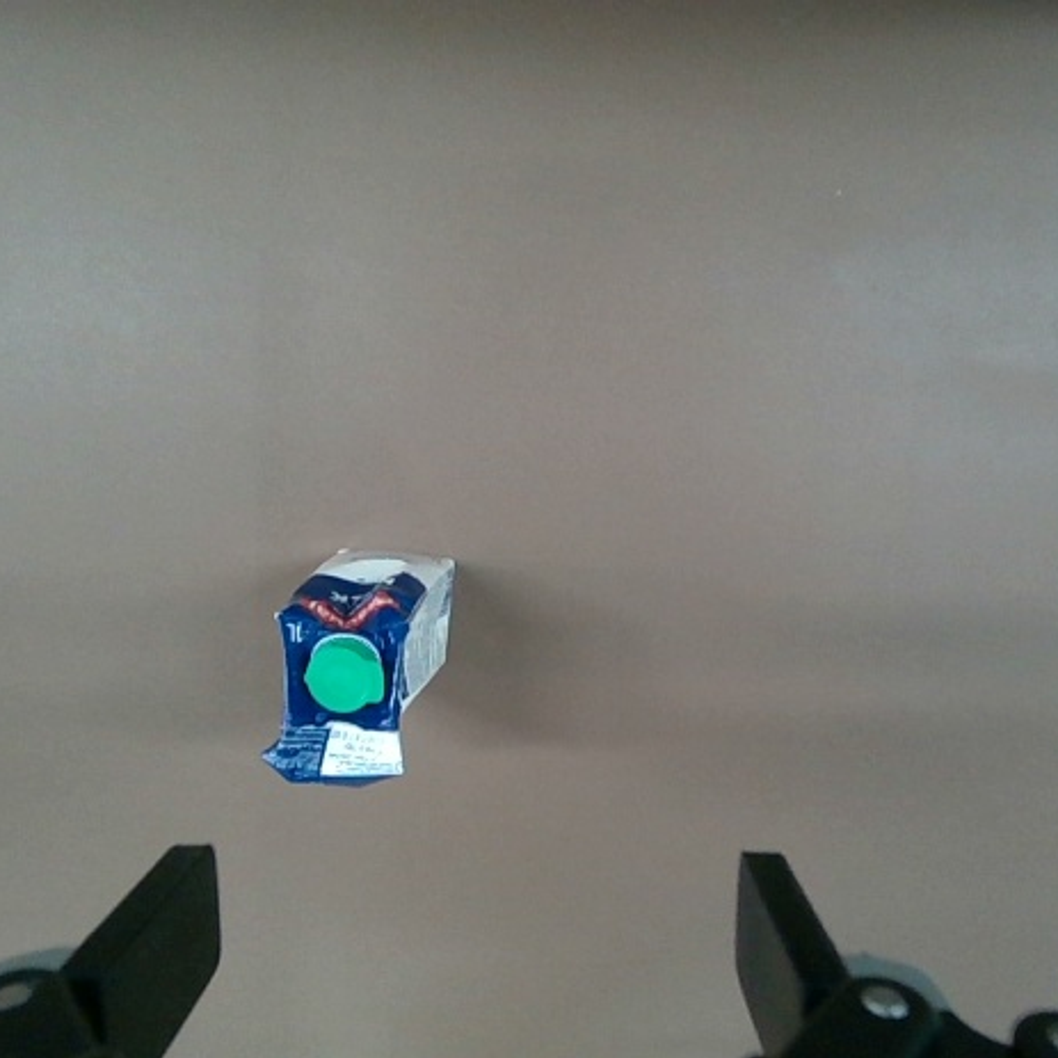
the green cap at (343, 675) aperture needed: 3 centimeters
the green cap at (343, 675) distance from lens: 38 centimeters
